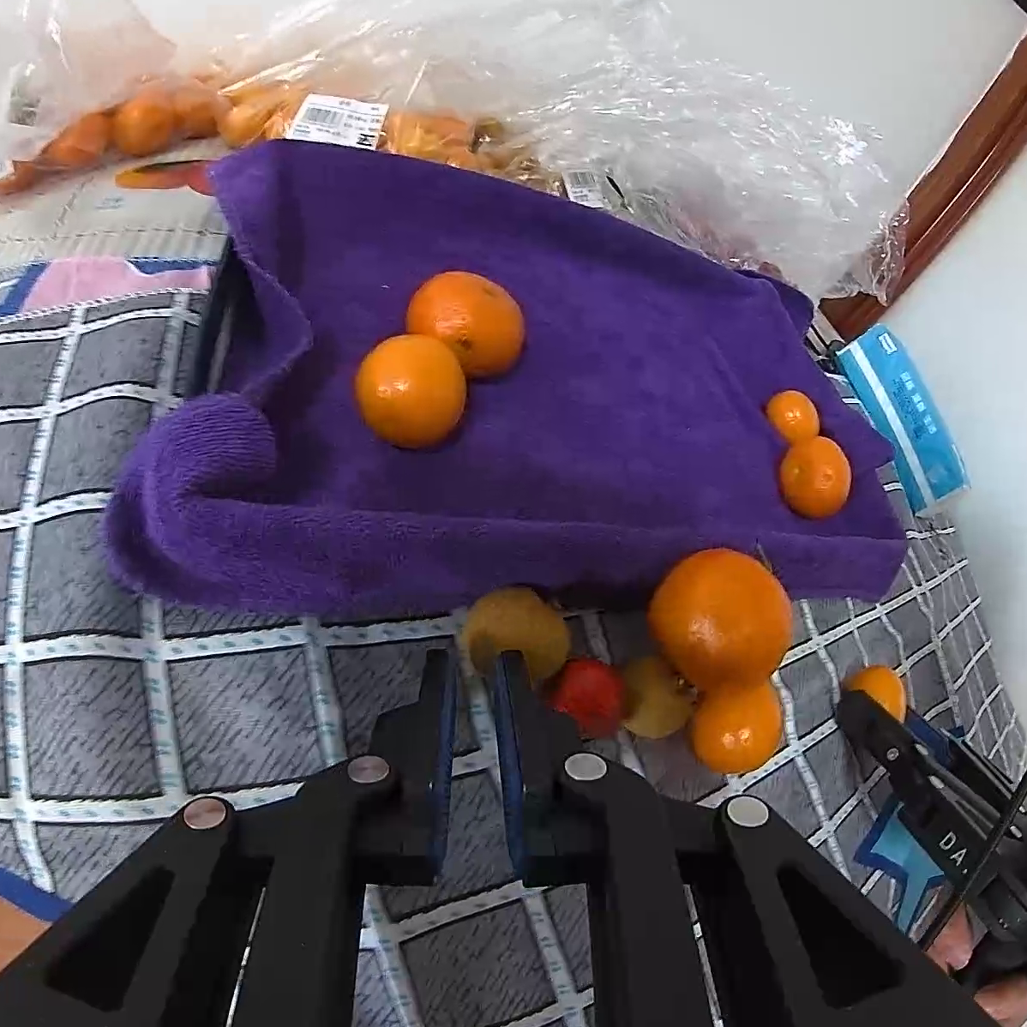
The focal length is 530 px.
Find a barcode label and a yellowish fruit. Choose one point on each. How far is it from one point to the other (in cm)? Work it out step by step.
Barcode label: at (331, 120), depth ≈ 22.5 cm
Yellowish fruit: at (507, 619), depth ≈ 12.7 cm
Offset across the image ≈ 27.1 cm
Depth offset = 22.5 − 12.7 = 9.8 cm
Total distance = √(offset across the image² + depth offset²) = √(27.1² + 9.8²) = 28.8 cm
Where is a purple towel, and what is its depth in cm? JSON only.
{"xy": [626, 449], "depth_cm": 20.1}
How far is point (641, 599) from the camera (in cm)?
15.7
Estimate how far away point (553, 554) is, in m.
0.128
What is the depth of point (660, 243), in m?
0.267
